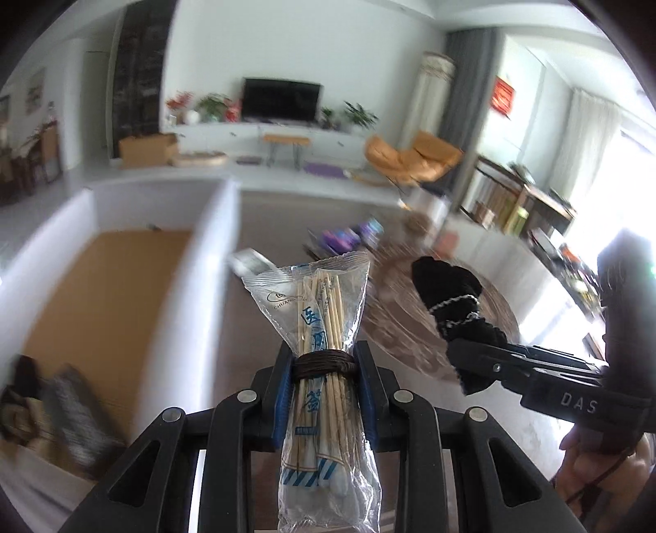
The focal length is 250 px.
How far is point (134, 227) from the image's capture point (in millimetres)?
336

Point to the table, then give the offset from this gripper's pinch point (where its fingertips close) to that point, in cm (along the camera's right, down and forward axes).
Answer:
[254,328], offset (-7.3, 1.3, 13.6)

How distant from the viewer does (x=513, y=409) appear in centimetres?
22.8

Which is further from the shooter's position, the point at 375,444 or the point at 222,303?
the point at 222,303

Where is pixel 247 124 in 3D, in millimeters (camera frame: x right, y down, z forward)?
(-840, -1789, 2330)

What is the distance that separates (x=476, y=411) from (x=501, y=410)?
0.27 meters

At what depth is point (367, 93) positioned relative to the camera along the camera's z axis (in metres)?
2.40

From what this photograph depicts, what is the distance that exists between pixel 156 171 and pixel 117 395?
9.101 ft

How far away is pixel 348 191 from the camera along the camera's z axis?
6.974ft

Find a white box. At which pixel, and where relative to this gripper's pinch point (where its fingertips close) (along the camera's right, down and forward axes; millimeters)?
[213, 263], offset (-122, -59, 137)

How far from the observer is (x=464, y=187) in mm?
2405

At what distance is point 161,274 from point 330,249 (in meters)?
0.24

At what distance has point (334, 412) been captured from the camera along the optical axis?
0.09 meters

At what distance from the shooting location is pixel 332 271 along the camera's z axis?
0.15m

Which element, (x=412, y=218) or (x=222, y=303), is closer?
(x=222, y=303)

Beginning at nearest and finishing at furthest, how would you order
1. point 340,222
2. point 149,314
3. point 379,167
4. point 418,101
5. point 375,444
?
point 375,444
point 149,314
point 340,222
point 379,167
point 418,101

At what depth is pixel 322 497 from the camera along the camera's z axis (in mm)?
63

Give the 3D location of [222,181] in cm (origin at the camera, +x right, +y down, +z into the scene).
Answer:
(-14.6, -15.1, 33.1)

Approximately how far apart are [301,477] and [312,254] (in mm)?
343
